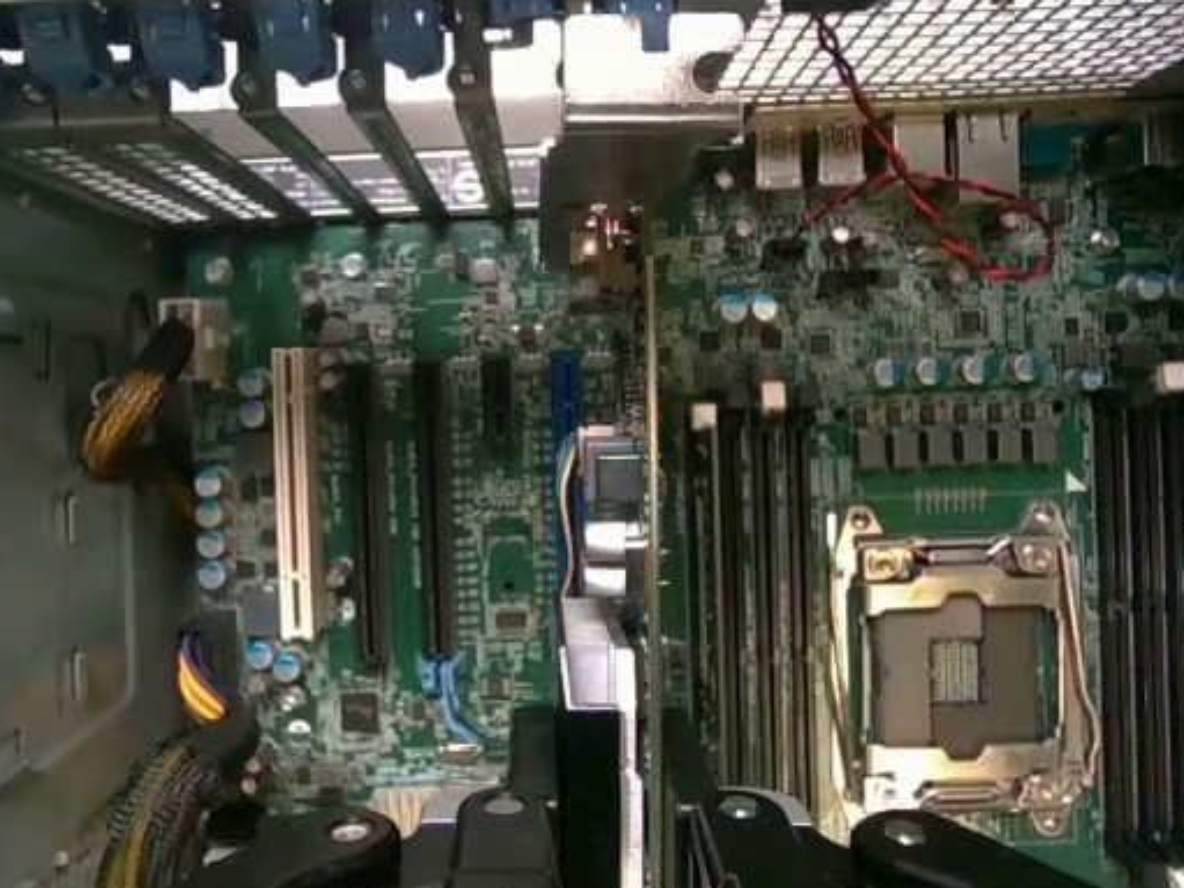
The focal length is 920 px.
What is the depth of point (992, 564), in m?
0.27
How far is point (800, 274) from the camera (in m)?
0.28
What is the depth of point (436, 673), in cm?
26.9
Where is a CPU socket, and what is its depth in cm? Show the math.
Location: (962, 715)
Opposite edges: (961, 536), (968, 812)
Apparent size = sqrt((968 - 961)**2 + (812 - 536)**2) = 276 px
Actual size ~ 8.4 cm
Depth = focal length * actual size / apparent size = 920 * 8.4 / 276 = 28.0 cm
